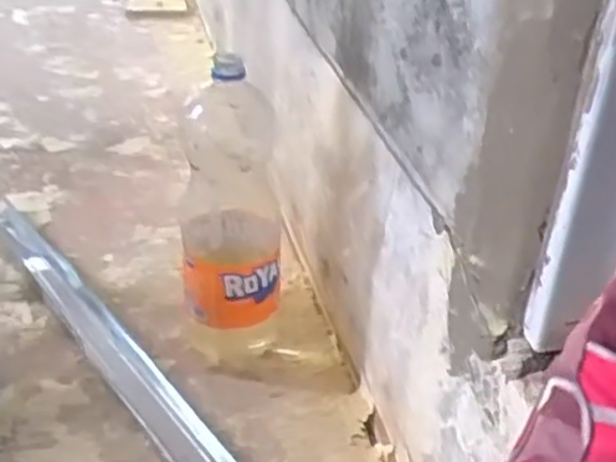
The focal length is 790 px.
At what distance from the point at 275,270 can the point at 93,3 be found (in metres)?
1.303

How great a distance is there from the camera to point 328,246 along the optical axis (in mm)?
914

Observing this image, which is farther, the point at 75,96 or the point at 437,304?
the point at 75,96

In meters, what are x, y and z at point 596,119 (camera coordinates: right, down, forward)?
(0.157, -0.061, 0.427)

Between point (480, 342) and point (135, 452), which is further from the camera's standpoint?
point (135, 452)

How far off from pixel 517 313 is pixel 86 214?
0.778 m

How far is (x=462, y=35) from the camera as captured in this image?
0.546m

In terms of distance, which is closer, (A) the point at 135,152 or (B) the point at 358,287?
(B) the point at 358,287

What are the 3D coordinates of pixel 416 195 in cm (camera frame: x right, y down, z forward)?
(8.9, -2.9, 65.0)

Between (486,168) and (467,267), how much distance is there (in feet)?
0.250

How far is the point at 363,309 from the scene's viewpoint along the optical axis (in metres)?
0.814

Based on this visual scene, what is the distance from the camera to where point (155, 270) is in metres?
1.032

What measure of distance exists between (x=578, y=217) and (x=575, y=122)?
0.182 ft

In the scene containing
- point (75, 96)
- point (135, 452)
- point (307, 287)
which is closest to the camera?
point (135, 452)

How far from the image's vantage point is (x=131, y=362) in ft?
2.919

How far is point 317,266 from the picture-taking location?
964mm

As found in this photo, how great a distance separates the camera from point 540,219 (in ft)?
1.611

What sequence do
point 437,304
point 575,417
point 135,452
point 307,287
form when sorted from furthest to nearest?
point 307,287
point 135,452
point 437,304
point 575,417

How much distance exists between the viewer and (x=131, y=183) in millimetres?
1231

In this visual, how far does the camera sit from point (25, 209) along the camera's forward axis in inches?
44.77

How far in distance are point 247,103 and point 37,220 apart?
517 millimetres

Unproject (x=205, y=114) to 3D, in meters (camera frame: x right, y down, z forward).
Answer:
(-0.096, -0.109, 0.752)

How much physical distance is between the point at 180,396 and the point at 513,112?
511 mm
